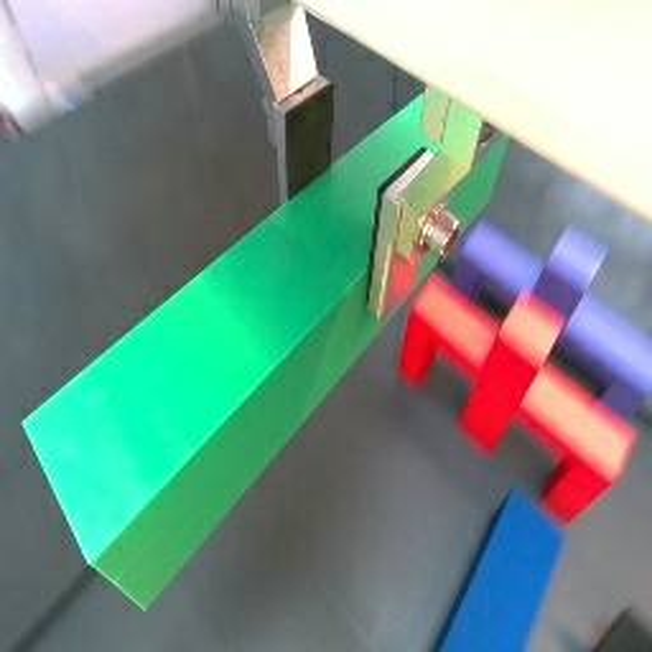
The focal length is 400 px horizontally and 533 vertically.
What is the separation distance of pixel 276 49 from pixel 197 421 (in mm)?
100

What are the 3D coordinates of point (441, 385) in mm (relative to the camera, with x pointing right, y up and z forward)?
(110, -38, 353)

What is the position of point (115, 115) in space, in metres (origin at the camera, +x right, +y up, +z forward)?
(-0.143, 0.113, 0.280)

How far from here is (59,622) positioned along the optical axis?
266 mm

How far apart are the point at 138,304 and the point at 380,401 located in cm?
20.3

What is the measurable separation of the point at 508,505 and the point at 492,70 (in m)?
0.259

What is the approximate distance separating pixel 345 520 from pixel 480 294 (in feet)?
0.689

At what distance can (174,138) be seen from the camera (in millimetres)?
304

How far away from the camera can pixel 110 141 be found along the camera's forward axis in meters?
0.279

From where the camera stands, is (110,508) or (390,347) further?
(390,347)

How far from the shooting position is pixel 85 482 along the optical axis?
10.6 centimetres

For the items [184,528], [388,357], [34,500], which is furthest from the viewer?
[388,357]

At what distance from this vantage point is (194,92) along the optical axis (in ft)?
1.027

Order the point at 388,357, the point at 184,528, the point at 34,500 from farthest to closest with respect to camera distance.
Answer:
the point at 388,357 → the point at 34,500 → the point at 184,528

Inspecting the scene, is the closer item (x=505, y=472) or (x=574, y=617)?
(x=574, y=617)

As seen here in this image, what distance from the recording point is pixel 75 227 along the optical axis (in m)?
0.268

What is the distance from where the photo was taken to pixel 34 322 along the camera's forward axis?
0.255 m

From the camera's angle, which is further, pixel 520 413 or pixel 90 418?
pixel 520 413

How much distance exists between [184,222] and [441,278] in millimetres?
251

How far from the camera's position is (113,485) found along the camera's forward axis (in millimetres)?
106

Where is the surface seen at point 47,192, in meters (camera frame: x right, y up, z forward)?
(-0.177, 0.067, 0.258)

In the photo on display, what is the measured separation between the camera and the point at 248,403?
12.3 centimetres

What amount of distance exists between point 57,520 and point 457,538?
278 millimetres
